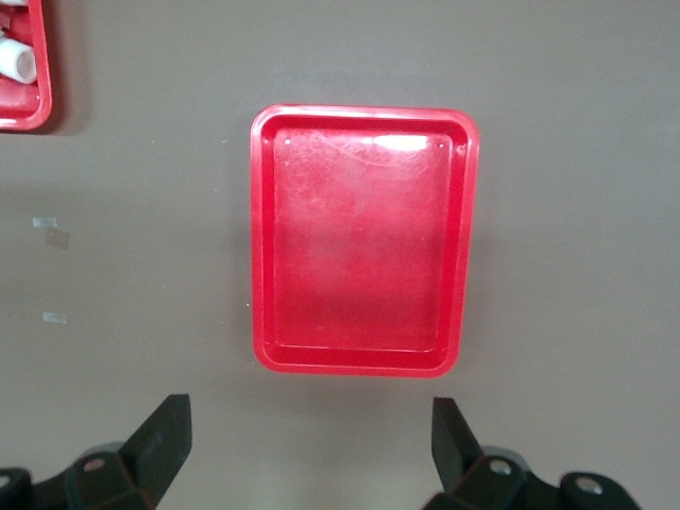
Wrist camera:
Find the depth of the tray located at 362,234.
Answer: About 52.3 centimeters.
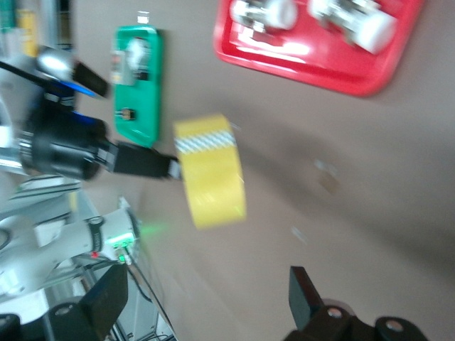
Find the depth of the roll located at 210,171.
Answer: About 26.3 centimeters.
